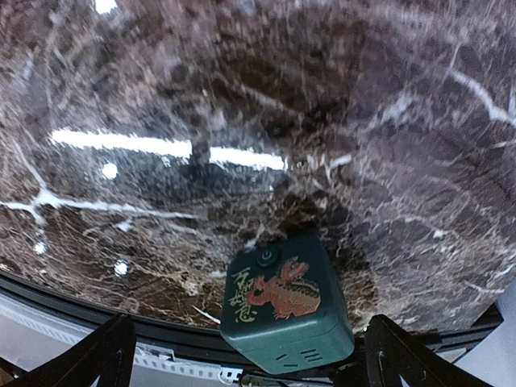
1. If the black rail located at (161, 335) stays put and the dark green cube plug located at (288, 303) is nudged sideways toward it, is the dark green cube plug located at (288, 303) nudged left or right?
left
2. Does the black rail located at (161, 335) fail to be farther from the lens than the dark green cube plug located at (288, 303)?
no
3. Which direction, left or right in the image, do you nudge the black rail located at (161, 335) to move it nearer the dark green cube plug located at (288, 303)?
right
